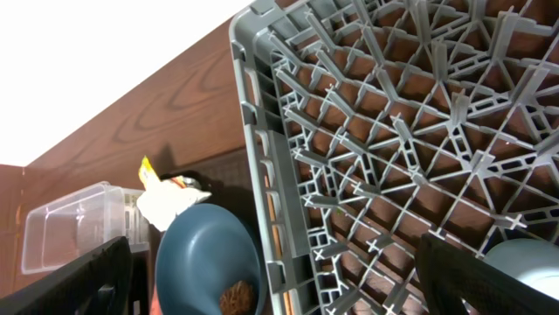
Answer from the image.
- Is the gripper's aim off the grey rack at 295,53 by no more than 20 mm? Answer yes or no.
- No.
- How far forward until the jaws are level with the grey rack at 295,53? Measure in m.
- About 0.354 m.
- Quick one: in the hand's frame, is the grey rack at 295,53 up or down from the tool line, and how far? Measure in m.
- 0.036 m up.
